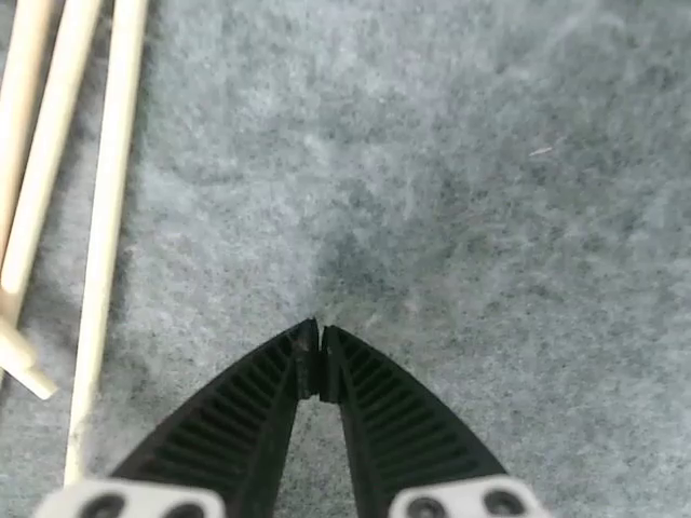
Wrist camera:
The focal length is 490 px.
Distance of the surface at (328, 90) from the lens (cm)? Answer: 10.9 centimetres
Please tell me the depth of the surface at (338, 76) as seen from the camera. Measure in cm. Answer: 10.8 centimetres
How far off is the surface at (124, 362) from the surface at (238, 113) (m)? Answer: 0.073 metres
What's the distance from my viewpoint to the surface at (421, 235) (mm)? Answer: 120 millimetres
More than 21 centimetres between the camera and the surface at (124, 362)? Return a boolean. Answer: false
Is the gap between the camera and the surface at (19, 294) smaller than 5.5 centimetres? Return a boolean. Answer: false
